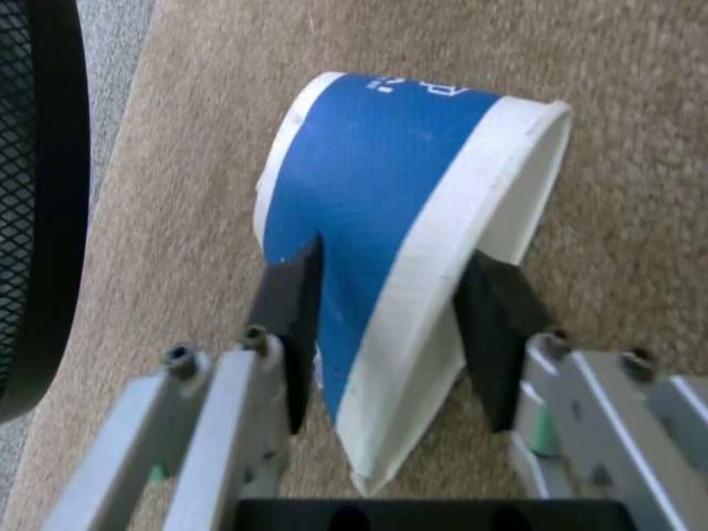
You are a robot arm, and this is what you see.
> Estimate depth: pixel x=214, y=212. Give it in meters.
0.223 m
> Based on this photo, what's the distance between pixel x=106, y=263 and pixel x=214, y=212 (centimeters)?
14.5 cm
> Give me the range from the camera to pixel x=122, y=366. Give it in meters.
0.255 m
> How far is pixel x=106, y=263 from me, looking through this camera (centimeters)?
29.8 cm
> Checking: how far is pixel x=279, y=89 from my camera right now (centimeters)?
20.5 cm
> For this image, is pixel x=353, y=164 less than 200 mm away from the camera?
Yes
